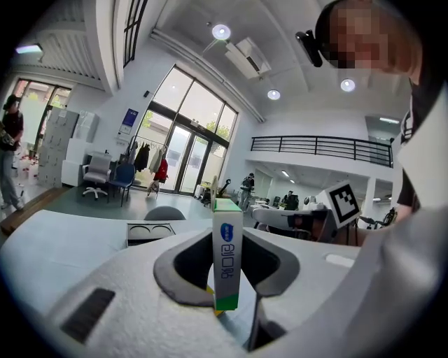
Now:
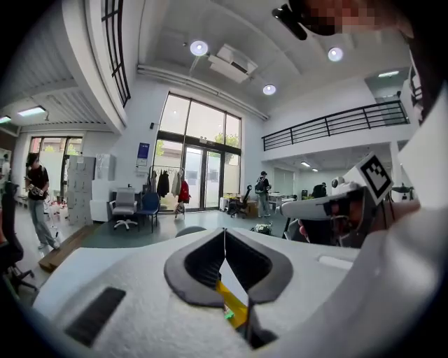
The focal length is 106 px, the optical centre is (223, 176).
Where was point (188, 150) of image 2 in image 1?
[176, 129]
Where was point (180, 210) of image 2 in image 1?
[154, 188]
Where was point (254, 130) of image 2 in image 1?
[247, 128]
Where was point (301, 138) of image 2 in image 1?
[288, 148]
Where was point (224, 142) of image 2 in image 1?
[214, 132]
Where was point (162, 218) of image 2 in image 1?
[133, 193]
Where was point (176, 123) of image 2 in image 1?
[172, 98]
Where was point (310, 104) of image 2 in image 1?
[307, 121]
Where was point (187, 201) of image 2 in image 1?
[163, 181]
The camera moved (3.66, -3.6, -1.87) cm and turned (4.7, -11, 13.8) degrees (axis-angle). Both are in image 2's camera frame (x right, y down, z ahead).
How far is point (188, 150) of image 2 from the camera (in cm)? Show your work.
Same point in image 1: (176, 129)
Lens distortion: too large to triangulate
Depth by eye ≈ 381.2 cm
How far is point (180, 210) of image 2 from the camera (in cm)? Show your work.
Same point in image 1: (154, 188)
Lens distortion: too large to triangulate
Depth by eye ≈ 304.1 cm
